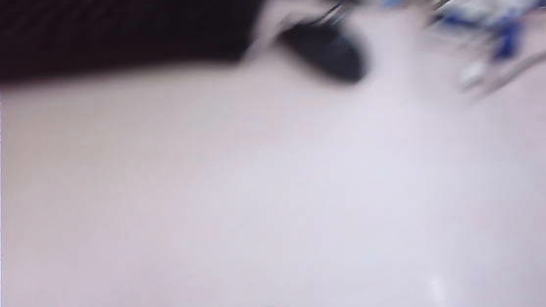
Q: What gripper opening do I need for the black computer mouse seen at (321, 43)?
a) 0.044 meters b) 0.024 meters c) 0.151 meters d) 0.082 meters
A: a
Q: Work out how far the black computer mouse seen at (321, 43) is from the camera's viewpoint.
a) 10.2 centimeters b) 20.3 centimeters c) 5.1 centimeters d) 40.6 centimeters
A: d
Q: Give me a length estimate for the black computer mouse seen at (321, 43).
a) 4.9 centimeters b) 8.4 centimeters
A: b
